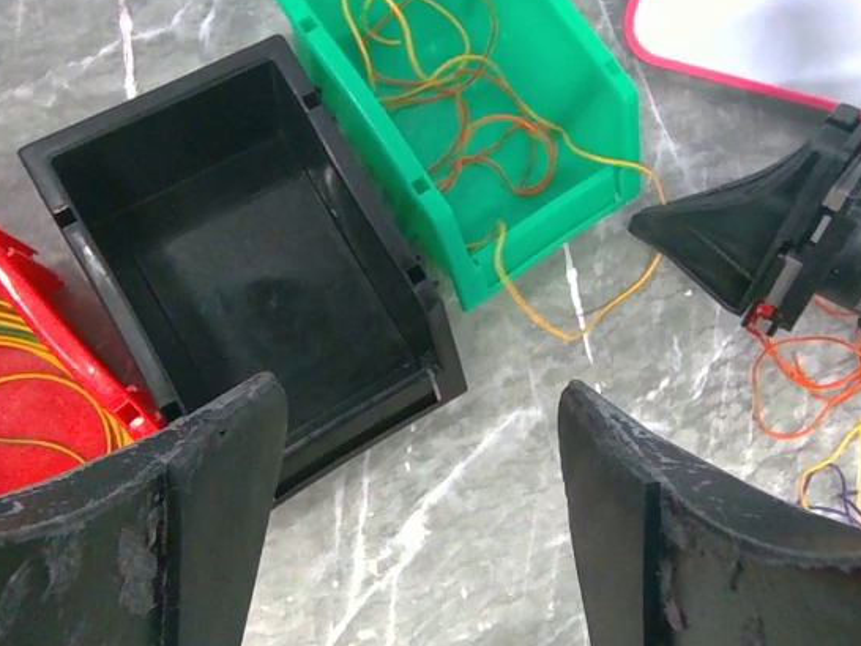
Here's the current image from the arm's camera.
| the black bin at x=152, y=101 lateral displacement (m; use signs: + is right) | -0.12 |
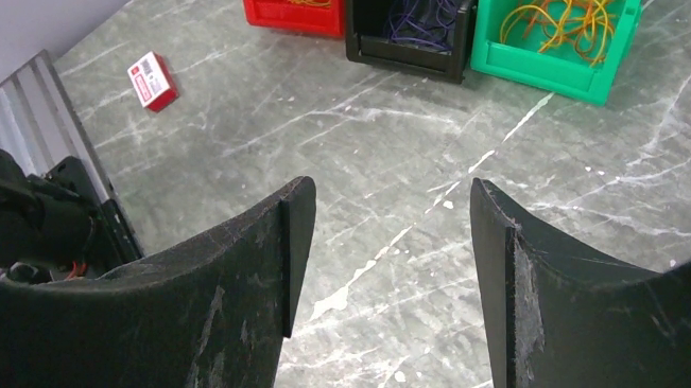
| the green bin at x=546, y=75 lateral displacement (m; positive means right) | 0.12 |
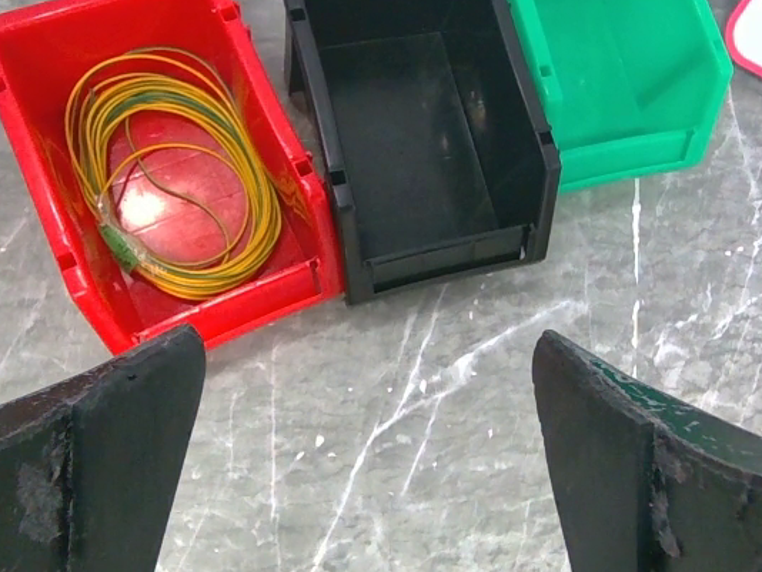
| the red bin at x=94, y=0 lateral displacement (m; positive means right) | -0.14 |
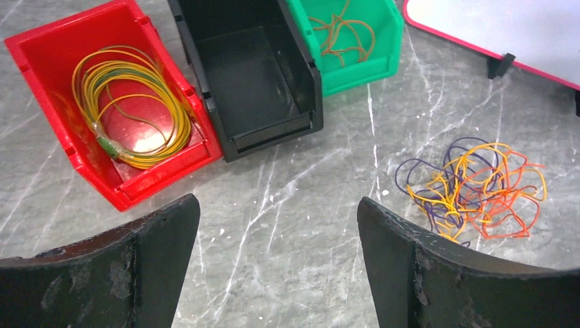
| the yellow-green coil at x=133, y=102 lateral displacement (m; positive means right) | -0.18 |
